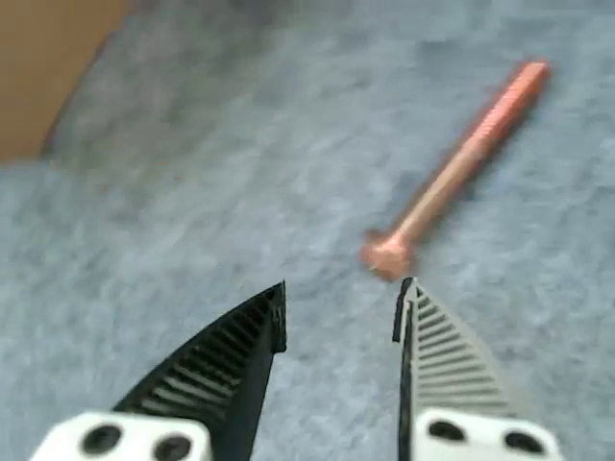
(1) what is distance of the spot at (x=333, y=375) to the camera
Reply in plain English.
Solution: The z-distance from the camera to the spot at (x=333, y=375) is 155 mm.
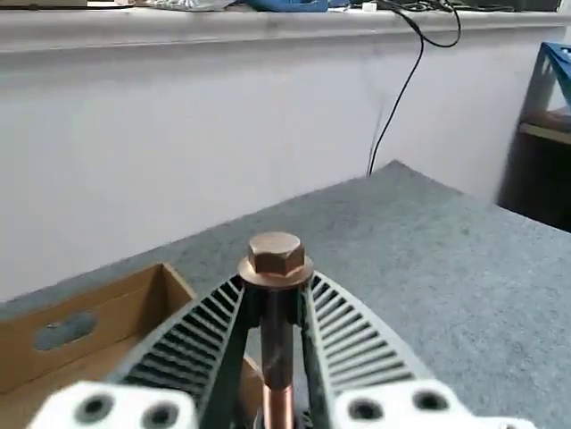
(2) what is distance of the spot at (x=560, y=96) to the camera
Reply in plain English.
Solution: The z-distance from the camera to the spot at (x=560, y=96) is 1185 mm.
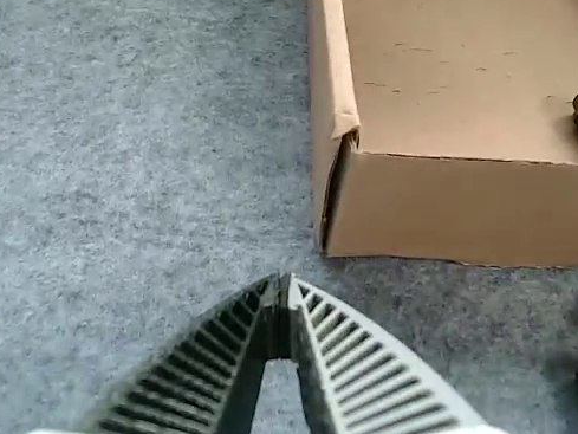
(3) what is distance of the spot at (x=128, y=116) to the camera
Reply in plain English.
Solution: The z-distance from the camera to the spot at (x=128, y=116) is 210 mm.
